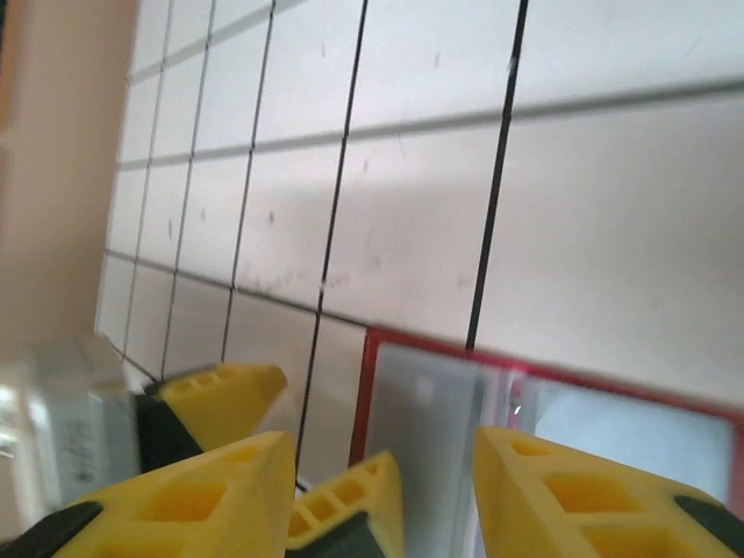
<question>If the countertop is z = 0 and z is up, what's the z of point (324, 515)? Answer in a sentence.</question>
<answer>Its height is 6.2 cm.</answer>
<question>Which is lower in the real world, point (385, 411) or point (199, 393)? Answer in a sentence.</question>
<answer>It's point (385, 411).</answer>
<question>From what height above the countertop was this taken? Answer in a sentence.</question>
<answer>The camera is at 16.9 cm.</answer>
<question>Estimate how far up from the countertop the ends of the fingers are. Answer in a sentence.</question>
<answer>The drop is 9.8 cm.</answer>
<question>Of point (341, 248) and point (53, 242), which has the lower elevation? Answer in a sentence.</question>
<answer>It's point (341, 248).</answer>
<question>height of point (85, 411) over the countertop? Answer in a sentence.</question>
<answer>It's 12.8 cm up.</answer>
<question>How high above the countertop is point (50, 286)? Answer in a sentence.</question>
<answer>It's 3.9 cm up.</answer>
